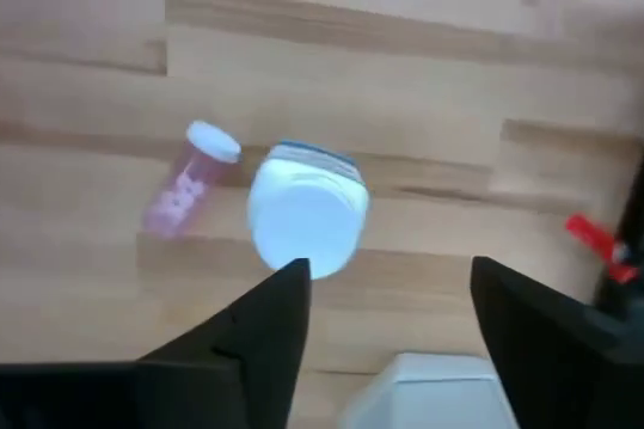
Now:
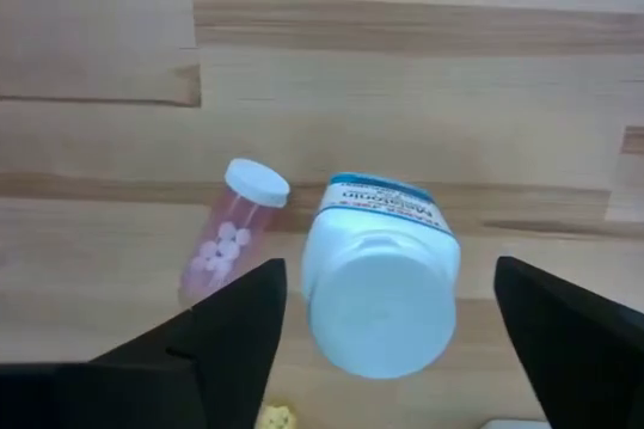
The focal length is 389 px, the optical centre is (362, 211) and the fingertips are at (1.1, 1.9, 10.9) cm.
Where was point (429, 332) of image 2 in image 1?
[336, 242]
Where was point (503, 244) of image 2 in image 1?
[410, 205]
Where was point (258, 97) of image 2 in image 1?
[217, 72]
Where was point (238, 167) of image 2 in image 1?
[197, 128]
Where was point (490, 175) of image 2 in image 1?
[402, 149]
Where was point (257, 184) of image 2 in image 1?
[214, 143]
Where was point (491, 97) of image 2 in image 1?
[406, 88]
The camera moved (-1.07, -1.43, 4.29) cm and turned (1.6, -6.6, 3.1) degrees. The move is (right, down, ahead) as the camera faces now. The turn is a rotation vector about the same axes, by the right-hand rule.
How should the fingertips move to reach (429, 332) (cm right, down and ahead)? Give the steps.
Match in image 1: (336, 242)
Lens distortion: small
Without the rotation = (336, 242) rotated by (-1.6, 6.6, -3.1) degrees = (383, 253)
Disparity in y = 253 - 332 = -79 px
Pixels from centre = 253 - 211 = 42 px
Depth = (focal length * move down - pixels from centre * move ahead) / disparity = (389 * (-1.43) - 42 * 4.29) / (-79) = (-556.27 - 180.18) / (-79) = -736.45 / (-79) = 9.3 cm
Right of the camera = (x - centre x) * depth / focal length = (429 - 362) * 9.3 / 389 = 1.6 cm
Down from the camera = (y - centre y) * depth / focal length = (332 - 211) * 9.3 / 389 = 2.9 cm
Offset = (right, down, depth) - fingertips = (1.6, 2.9, 9.3) - (1.1, 1.9, 10.9) = (0.5, 1.0, -1.6) cm
Is that point where the fingertips would close? yes
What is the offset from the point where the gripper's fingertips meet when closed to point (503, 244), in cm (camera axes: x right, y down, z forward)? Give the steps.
Match in image 1: (410, 205)
Lens distortion: small
Without the rotation = (410, 205) rotated by (-1.6, 6.6, -3.1) degrees = (456, 212)
Disparity in x = 456 - 503 = -47 px
Pixels from centre = 456 - 362 = 94 px
Depth = (focal length * move right - pixels from centre * move ahead) / disparity = (389 * (-1.07) - 94 * 4.29) / (-47) = (-416.23 - 403.26) / (-47) = -819.49 / (-47) = 17.4 cm
Right of the camera = (x - centre x) * depth / focal length = (503 - 362) * 17.4 / 389 = 6.3 cm
Down from the camera = (y - centre y) * depth / focal length = (244 - 211) * 17.4 / 389 = 1.5 cm
Offset = (right, down, depth) - fingertips = (6.3, 1.5, 17.4) - (1.1, 1.9, 10.9) = (5.2, -0.4, 6.5) cm
Is that point where the fingertips would close? no
